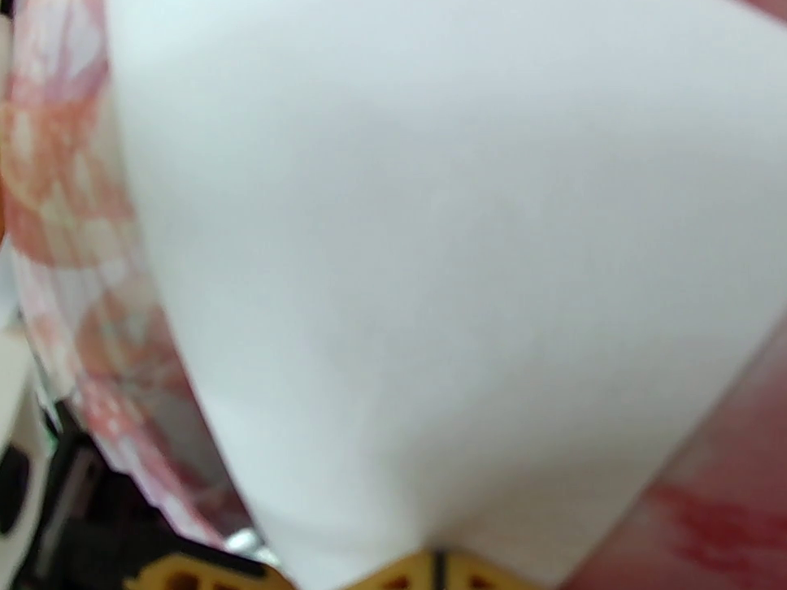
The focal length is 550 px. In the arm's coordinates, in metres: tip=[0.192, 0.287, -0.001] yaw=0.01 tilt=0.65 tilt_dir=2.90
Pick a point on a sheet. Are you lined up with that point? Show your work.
Sheet: pixel (445, 247)
Spot straight below the gripper: (465, 578)
Gap right in the image: about 0.001 m
Gap up in the image: about 0.061 m
Image right, in the arm's axes = (cos(yaw), sin(yaw)) = (cos(0.01), sin(0.01)) = (1.000, 0.010)
Image up, in the arm's axes = (-sin(yaw), cos(yaw)) = (-0.010, 1.000)
Move = gap right * image right + gap up * image up = 0.001 * (1.000, 0.010) + 0.061 * (-0.010, 1.000) = (0.000, 0.061) m
Goal = tip + move = (0.192, 0.287) + (0.000, 0.061) = (0.192, 0.348) m
Length of the move = sqrt(0.000^2 + 0.061^2) = 0.061 m
Lined up (within 0.02 m)? 0.061 >= 0.02, so no
